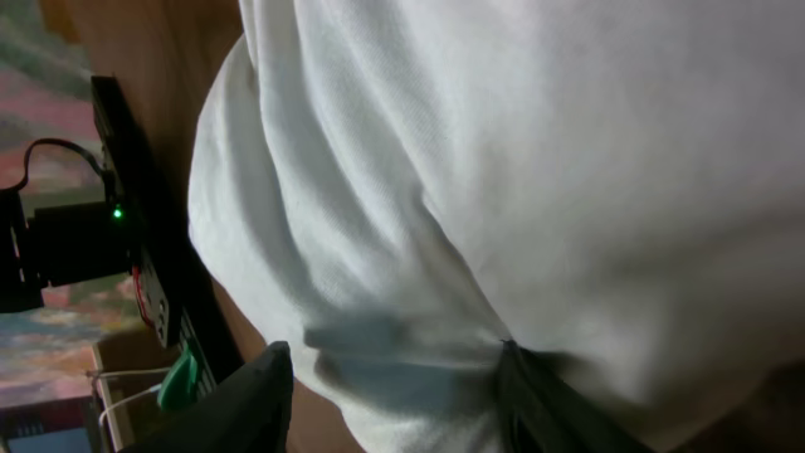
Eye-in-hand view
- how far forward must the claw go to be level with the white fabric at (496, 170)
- roughly 1.1 cm
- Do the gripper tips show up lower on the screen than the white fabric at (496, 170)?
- yes
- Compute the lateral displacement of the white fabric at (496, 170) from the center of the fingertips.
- right by 2.1 cm
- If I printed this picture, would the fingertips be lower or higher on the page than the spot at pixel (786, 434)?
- higher
